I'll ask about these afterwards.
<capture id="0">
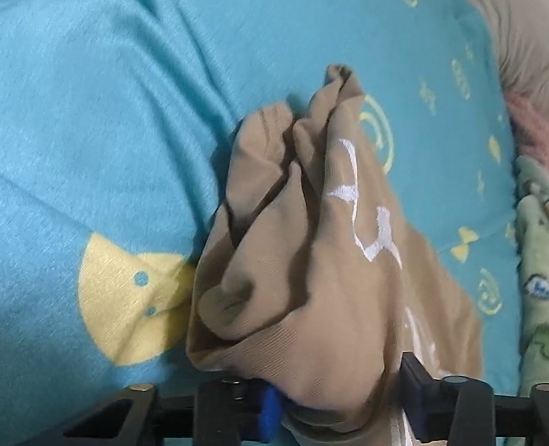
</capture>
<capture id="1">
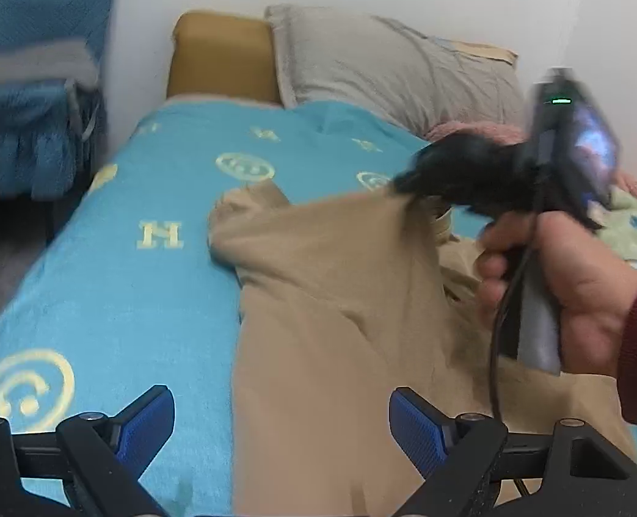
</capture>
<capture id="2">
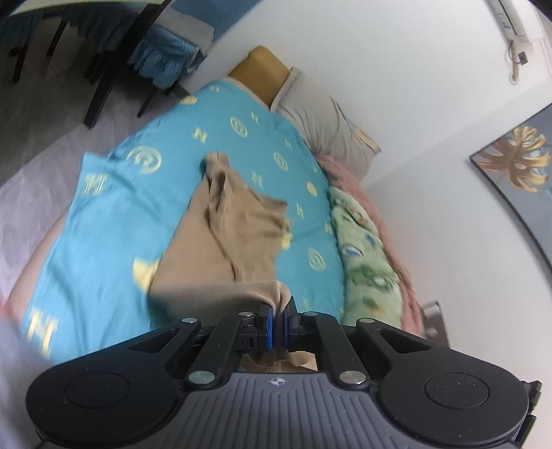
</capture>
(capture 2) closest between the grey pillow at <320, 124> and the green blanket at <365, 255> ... The green blanket
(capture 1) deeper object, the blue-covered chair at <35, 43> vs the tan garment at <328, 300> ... The blue-covered chair
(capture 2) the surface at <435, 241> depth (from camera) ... 105cm
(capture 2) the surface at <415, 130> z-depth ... 132cm
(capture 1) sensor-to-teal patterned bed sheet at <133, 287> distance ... 33cm
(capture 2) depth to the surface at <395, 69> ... 107cm
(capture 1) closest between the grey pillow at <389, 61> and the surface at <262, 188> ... The surface at <262, 188>
